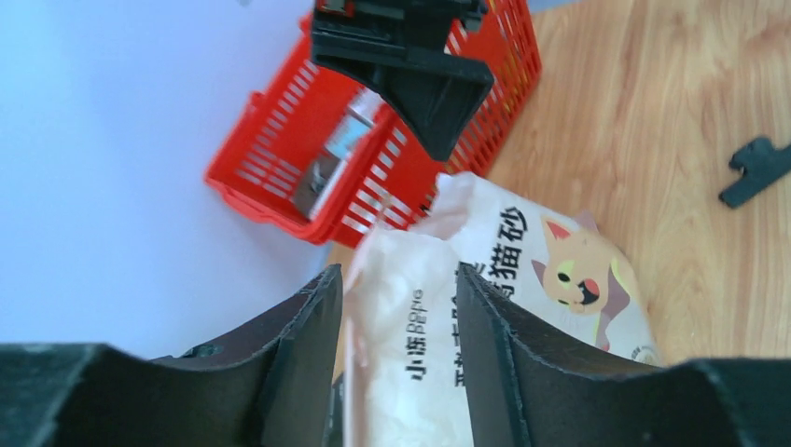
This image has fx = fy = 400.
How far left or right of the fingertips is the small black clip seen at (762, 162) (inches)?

Close to 14.1 inches to the right.

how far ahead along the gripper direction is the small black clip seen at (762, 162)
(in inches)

8.7 inches more.

